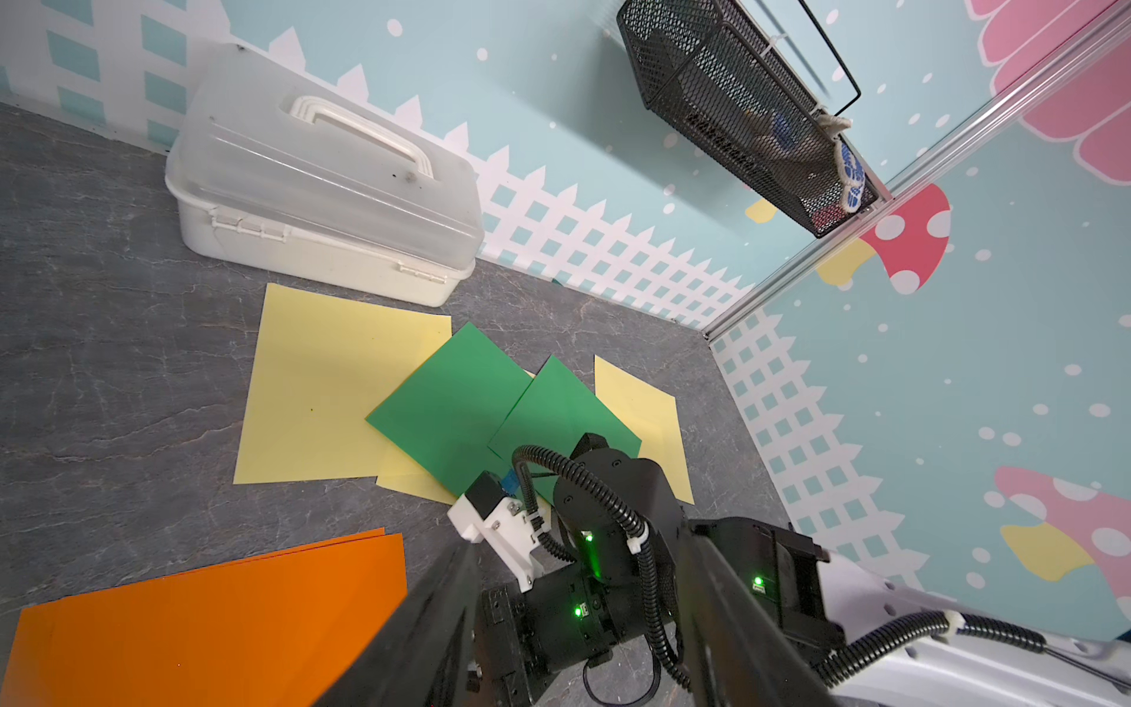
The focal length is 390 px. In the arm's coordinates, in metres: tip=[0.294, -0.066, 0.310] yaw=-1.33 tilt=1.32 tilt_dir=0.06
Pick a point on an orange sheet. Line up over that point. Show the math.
Orange sheet: pixel (249, 631)
Going straight down, the gripper lands at: (326, 698)
Error right in the picture: about -0.061 m
Error up in the picture: about 0.028 m
Picture right, in the arm's axes = (cos(yaw), sin(yaw)) = (cos(-1.33), sin(-1.33)) = (0.238, -0.971)
Picture up, in the arm's axes = (-sin(yaw), cos(yaw)) = (0.971, 0.238)
Move = error right * picture right + error up * picture up = -0.061 * (0.238, -0.971) + 0.028 * (0.971, 0.238) = (0.013, 0.066) m
Goal = tip + move = (0.294, -0.066) + (0.013, 0.066) = (0.307, 0.000) m
Distance to move = sqrt(0.013^2 + 0.066^2) = 0.067 m
Lined up before the move (within 0.02 m)? 0.067 >= 0.02, so no
